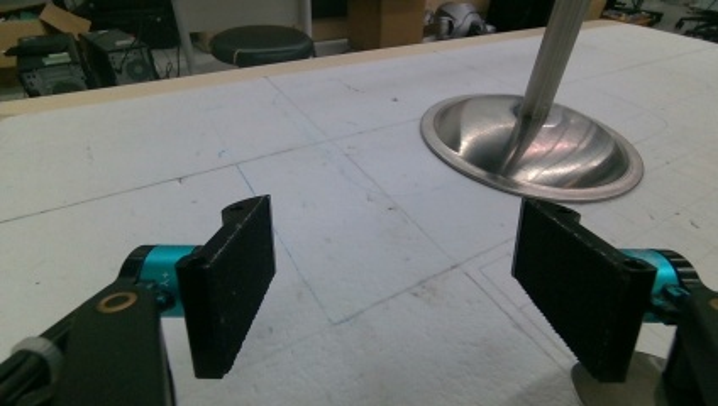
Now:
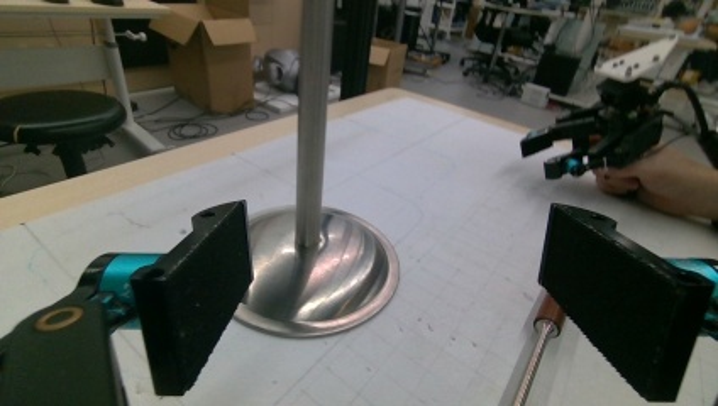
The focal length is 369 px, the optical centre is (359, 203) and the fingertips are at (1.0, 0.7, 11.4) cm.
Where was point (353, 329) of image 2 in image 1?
[587, 202]
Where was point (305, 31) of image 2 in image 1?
out of view
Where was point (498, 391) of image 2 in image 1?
out of view
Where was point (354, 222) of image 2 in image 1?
[580, 116]
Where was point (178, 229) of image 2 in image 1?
[391, 97]
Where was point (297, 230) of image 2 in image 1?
[524, 98]
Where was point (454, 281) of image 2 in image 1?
out of view
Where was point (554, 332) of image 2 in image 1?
out of view
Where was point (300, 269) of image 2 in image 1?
[520, 138]
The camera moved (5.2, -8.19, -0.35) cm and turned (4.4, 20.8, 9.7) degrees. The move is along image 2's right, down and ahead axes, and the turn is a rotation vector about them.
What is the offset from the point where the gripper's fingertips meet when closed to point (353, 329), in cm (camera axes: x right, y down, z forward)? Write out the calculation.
In image 1: (587, 202)
Lens distortion: small
Without the rotation = (587, 202) rotated by (-4.4, -20.8, -9.7) degrees = (430, 206)
Shift in y = 206 - 329 = -123 px
Pixels from centre = 206 - 203 = 3 px
Depth = (focal length * move down - pixels from centre * move ahead) / shift = (369 * (-8.19) - 3 * (-0.35)) / (-123) = (-3022.11 - (-1.05)) / (-123) = -3021.06 / (-123) = 24.6 cm
Right of the camera = (x - centre x) * depth / focal length = (353 - 359) * 24.6 / 369 = -0.4 cm
Down from the camera = (y - centre y) * depth / focal length = (329 - 203) * 24.6 / 369 = 8.4 cm
Offset = (right, down, depth) - fingertips = (-0.4, 8.4, 24.6) - (1.0, 0.7, 11.4) = (-1.4, 7.7, 13.2) cm
Between the fingers? no
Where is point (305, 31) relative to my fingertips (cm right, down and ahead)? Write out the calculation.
In image 1: out of view, so can't triangulate
Estimated depth: about 19.7 cm
Right of the camera = (x - centre x) * depth / focal length = (305 - 359) * 19.7 / 369 = -2.9 cm
Down from the camera = (y - centre y) * depth / focal length = (31 - 203) * 19.7 / 369 = -9.2 cm
Offset = (right, down, depth) - fingertips = (-2.9, -9.2, 19.7) - (1.0, 0.7, 11.4) = (-3.9, -9.9, 8.3) cm
Between the fingers? no
